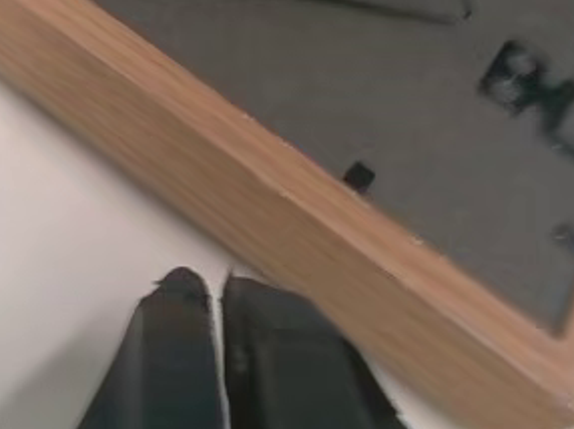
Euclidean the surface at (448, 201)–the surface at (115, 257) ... 58 millimeters
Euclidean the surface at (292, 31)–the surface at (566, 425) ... 82 millimeters
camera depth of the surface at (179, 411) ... 66 millimeters
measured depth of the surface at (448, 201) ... 143 millimeters
